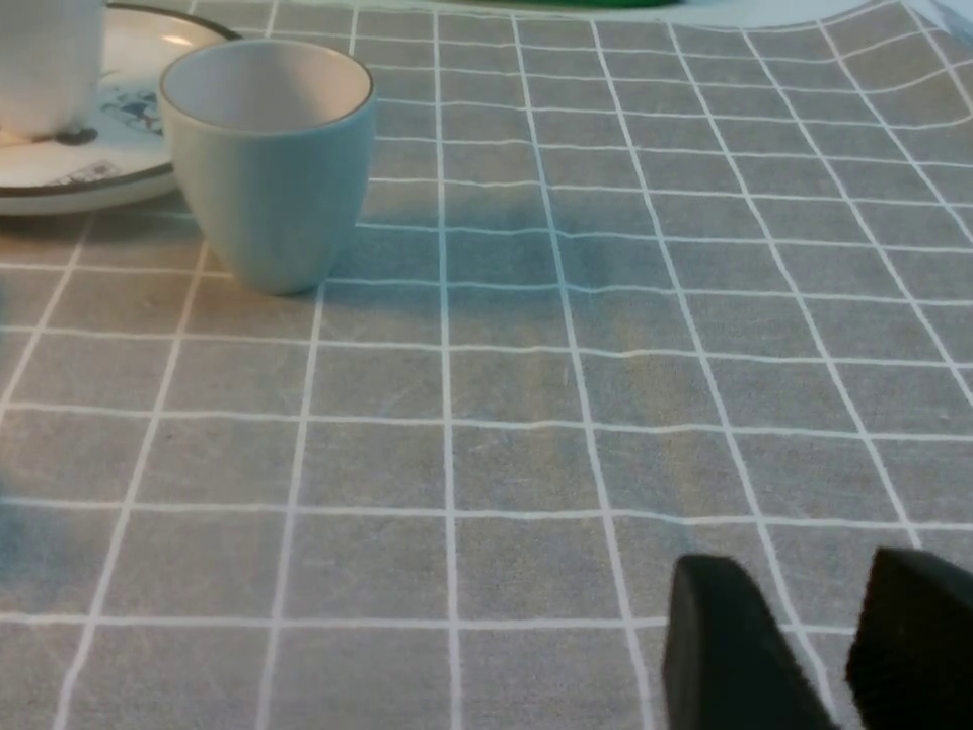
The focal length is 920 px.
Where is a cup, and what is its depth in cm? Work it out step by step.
Position in the image: (265, 99)
Edges: (173, 166), (369, 166)
Apparent span = 369 - 173 = 196 px
True span ≈ 6.7 cm
Distance = focal length * true span / apparent span = 920 * 6.7 / 196 = 31.4 cm
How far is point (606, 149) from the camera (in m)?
0.461
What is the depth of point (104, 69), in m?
0.462
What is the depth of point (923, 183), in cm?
45.8
